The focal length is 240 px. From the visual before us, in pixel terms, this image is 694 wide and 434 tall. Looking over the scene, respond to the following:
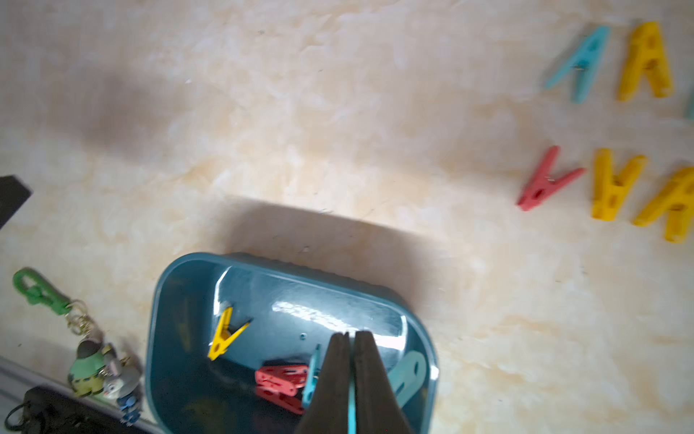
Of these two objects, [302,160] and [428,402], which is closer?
[428,402]

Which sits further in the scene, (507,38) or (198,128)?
(198,128)

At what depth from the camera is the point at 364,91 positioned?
0.246 m

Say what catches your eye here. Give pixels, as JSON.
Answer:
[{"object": "teal clothespin", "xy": [352, 398]}]

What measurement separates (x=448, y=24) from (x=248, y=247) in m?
0.293

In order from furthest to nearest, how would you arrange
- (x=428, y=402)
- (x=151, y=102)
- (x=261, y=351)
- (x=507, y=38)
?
(x=151, y=102) → (x=261, y=351) → (x=507, y=38) → (x=428, y=402)

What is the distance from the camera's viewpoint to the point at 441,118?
23.4 centimetres

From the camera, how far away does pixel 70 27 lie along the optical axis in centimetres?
30.6

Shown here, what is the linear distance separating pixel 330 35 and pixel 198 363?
0.354 m

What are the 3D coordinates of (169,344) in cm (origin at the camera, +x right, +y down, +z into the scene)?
(-17.2, 11.7, 23.4)

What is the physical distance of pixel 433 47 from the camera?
234 millimetres

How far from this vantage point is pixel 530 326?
0.225 metres

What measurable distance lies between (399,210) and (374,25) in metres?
0.174

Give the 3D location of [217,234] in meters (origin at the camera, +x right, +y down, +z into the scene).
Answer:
(-0.149, 0.021, 0.277)

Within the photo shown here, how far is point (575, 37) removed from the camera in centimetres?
21.2

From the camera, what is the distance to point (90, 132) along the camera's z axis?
0.304 meters

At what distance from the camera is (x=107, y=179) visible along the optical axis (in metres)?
0.301

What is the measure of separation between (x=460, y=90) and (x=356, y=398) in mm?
250
